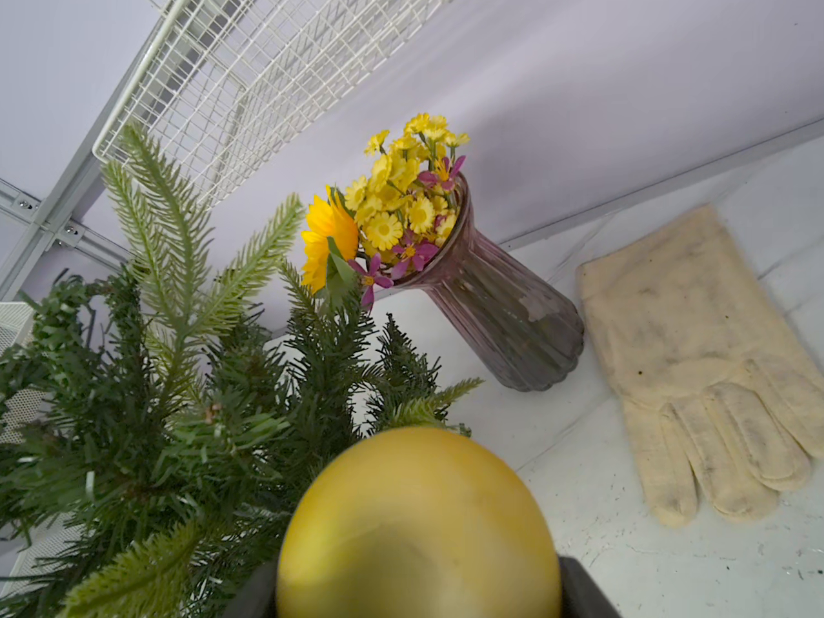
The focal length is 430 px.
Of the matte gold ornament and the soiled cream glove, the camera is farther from the soiled cream glove.
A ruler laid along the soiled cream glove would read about 0.239 metres.
